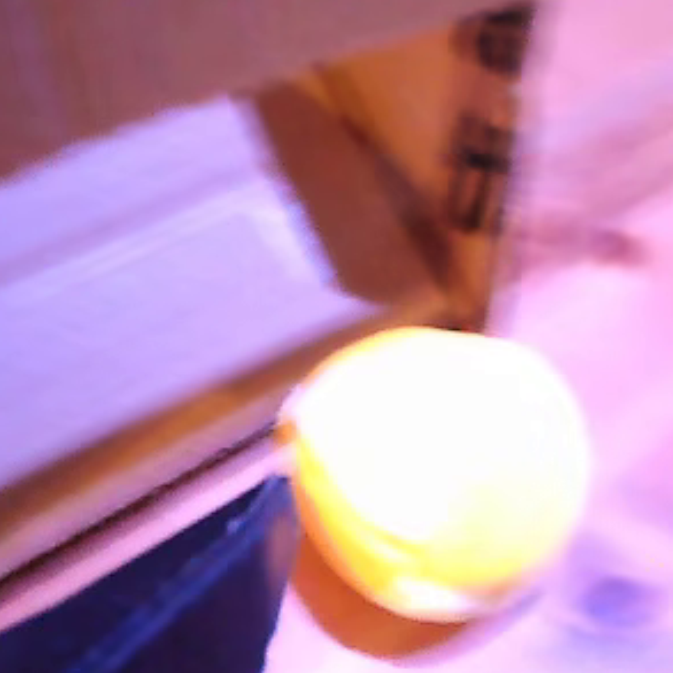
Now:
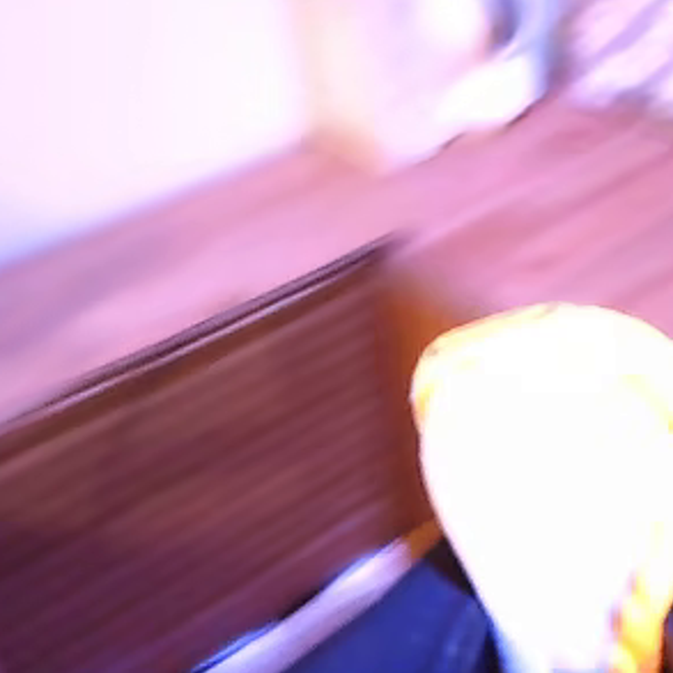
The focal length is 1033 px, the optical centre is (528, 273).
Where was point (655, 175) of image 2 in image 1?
out of view
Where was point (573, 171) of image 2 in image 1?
out of view
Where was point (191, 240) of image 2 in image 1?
out of view
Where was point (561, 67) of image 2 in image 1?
out of view
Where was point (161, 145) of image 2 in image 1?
out of view
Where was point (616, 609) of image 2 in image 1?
moved
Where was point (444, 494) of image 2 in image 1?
moved
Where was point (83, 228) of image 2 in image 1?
out of view
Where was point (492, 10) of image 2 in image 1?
out of view
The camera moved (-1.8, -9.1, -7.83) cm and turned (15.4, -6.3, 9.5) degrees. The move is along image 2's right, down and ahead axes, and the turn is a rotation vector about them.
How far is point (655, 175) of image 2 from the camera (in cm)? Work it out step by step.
Match in image 1: out of view, so can't triangulate
Depth ≈ 68.4 cm
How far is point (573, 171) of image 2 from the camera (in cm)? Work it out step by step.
Match in image 1: out of view, so can't triangulate
Depth ≈ 69.5 cm
